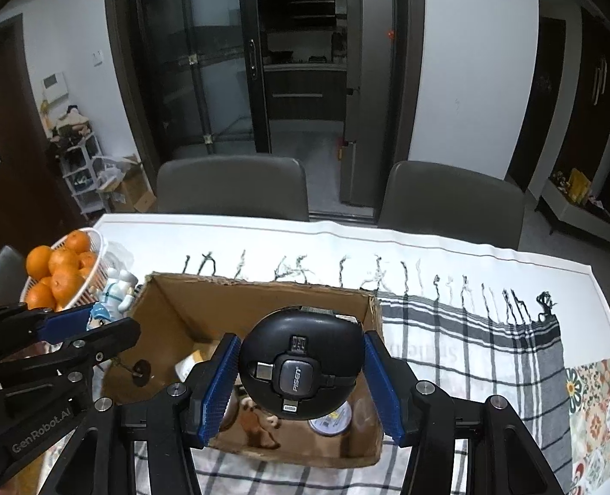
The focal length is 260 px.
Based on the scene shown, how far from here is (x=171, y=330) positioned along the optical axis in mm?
279

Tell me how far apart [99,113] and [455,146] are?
2059mm

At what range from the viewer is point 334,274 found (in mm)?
434

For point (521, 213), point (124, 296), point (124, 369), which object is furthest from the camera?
point (521, 213)

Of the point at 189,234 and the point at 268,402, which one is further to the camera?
the point at 189,234

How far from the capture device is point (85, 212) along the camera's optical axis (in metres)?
1.412

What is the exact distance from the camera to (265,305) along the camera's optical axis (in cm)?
25.7

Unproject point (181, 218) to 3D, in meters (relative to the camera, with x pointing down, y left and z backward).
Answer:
(-0.071, 0.283, -0.563)

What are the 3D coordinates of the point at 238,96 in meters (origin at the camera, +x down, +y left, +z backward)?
(-0.806, 0.344, -1.203)

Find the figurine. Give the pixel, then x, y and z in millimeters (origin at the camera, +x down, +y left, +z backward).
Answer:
(113,300), at (30, 117, -129)

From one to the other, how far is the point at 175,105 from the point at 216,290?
1485 millimetres

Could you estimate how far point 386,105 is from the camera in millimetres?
1231

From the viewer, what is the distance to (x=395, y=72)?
3.440 feet

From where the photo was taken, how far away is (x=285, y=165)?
1.656 feet

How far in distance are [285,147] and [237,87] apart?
1.421 meters

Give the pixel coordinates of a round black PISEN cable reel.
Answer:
(301, 371)

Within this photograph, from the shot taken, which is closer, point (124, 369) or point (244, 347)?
point (244, 347)

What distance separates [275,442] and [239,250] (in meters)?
0.336

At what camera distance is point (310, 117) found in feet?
9.585
